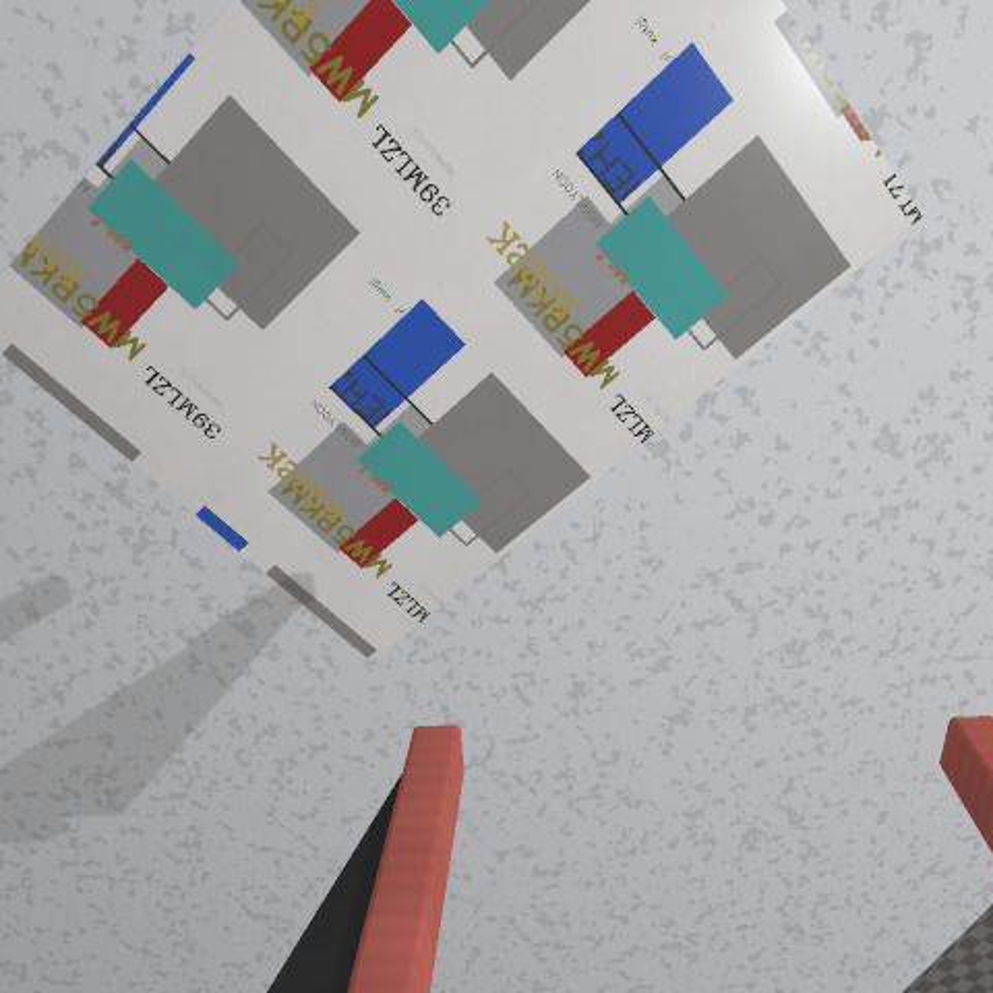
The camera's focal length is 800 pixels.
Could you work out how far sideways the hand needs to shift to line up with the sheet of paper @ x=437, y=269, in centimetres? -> Left 6.4 centimetres
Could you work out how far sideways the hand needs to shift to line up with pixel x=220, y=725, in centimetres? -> Left 18.4 centimetres
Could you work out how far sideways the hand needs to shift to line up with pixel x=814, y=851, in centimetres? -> Right 11.4 centimetres
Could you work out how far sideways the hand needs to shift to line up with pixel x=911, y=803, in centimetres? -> Right 16.1 centimetres
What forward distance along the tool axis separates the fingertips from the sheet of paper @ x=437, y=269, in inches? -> ~9.2 inches
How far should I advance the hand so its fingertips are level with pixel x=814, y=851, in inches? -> ~9.2 inches
